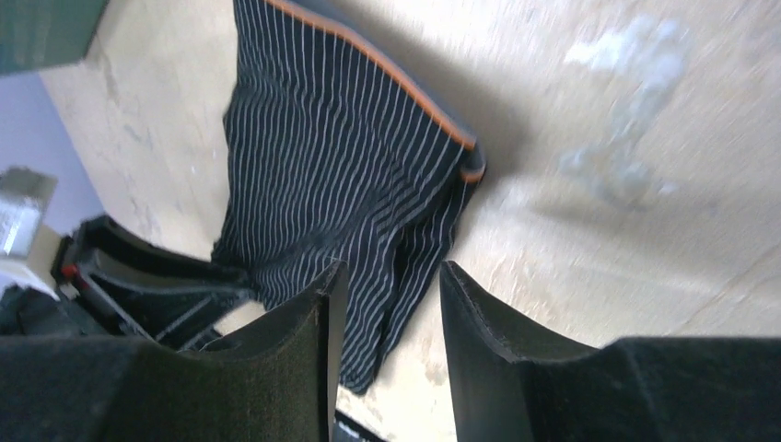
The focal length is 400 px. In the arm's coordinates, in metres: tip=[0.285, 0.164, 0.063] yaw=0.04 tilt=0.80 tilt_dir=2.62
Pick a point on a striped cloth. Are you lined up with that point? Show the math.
Striped cloth: at (356, 166)
Spot straight below the gripper: (453, 229)
Error right in the picture ≈ -0.054 m
Error up in the picture ≈ 0.017 m
Picture right, in the arm's axes = (cos(yaw), sin(yaw)) = (cos(0.04), sin(0.04)) = (0.999, 0.040)
Picture up, in the arm's axes = (-sin(yaw), cos(yaw)) = (-0.040, 0.999)
Move = error right × picture right + error up × picture up = -0.054 × (0.999, 0.040) + 0.017 × (-0.040, 0.999) = (-0.055, 0.015) m
Target = tip + move = (0.285, 0.164) + (-0.055, 0.015) = (0.230, 0.179) m
Distance to move = √((-0.055)² + 0.015²) = 0.057 m
Lined up (within 0.02 m)? 0.057 ≥ 0.02, so no
